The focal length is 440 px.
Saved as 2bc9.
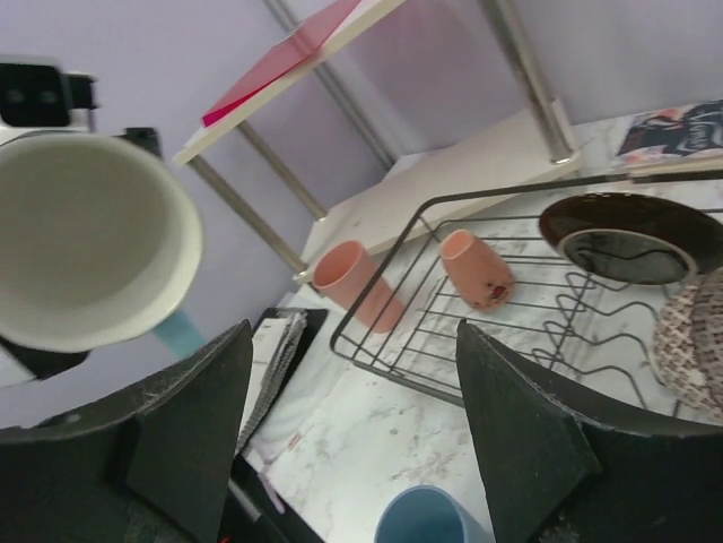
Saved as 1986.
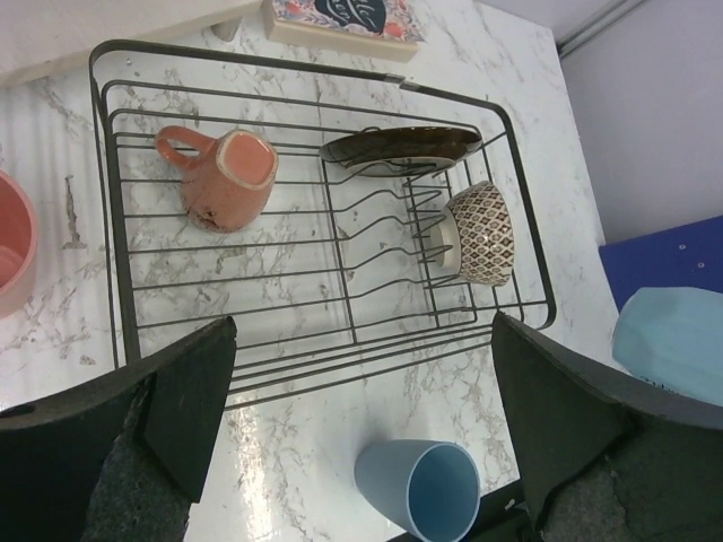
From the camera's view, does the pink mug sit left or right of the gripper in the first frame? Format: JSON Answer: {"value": "right"}
